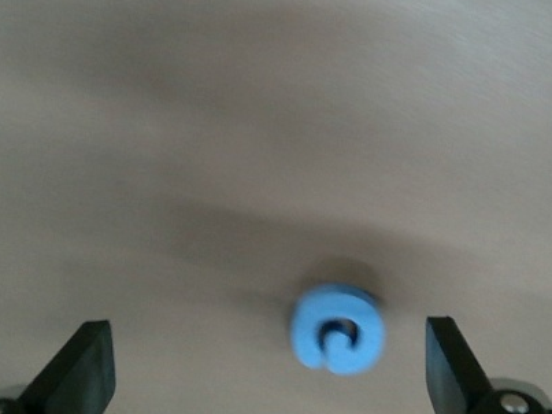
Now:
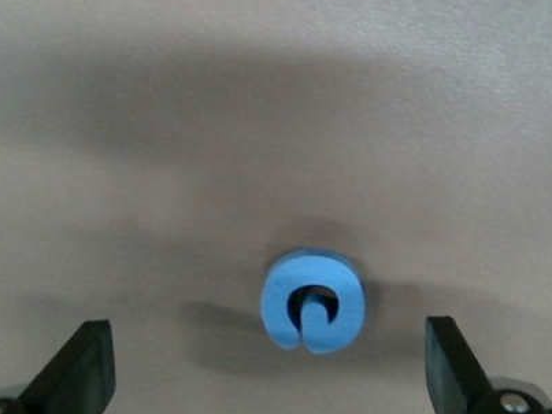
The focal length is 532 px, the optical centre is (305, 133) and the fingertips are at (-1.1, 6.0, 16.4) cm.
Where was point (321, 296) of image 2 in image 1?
[345, 327]
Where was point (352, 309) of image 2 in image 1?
[371, 339]
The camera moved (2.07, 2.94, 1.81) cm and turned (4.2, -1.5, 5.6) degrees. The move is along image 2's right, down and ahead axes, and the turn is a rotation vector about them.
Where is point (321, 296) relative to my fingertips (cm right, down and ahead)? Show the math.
Match in image 1: (345, 327)
Lens distortion: small
With the camera's turn undone = (345, 327) rotated by (-4.2, 1.5, -5.6) degrees = (382, 367)
Shift in y = 367 - 296 = 71 px
Pixels from centre = 367 - 133 = 234 px
Depth = (focal length × move down - pixels from centre × move ahead) / shift = (532 × 2.94 - 234 × 1.81) / 71 = (1564.08 - 423.54) / 71 = 1140.54 / 71 = 16.1 cm
Right of the camera = (x - centre x) × depth / focal length = (321 - 305) × 16.1 / 532 = 0.5 cm
Down from the camera = (y - centre y) × depth / focal length = (296 - 133) × 16.1 / 532 = 4.9 cm
From the fingertips = (right, down, depth) - fingertips = (0.5, 4.9, 16.1) - (-1.1, 6.0, 16.4) = (1.6, -1.1, -0.3) cm
Between the fingers? maybe
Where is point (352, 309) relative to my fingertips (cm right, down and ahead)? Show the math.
Match in image 1: (371, 339)
Lens distortion: small
With the camera's turn undone = (371, 339) rotated by (-4.2, 1.5, -5.6) degrees = (410, 378)
Shift in y = 378 - 309 = 69 px
Pixels from centre = 378 - 133 = 245 px
Depth = (focal length × move down - pixels from centre × move ahead) / shift = (532 × 2.94 - 245 × 1.81) / 69 = (1564.08 - 443.45) / 69 = 1120.63 / 69 = 16.2 cm
Right of the camera = (x - centre x) × depth / focal length = (352 - 305) × 16.2 / 532 = 1.4 cm
Down from the camera = (y - centre y) × depth / focal length = (309 - 133) × 16.2 / 532 = 5.4 cm
From the fingertips = (right, down, depth) - fingertips = (1.4, 5.4, 16.2) - (-1.1, 6.0, 16.4) = (2.5, -0.6, -0.2) cm
Between the fingers? maybe
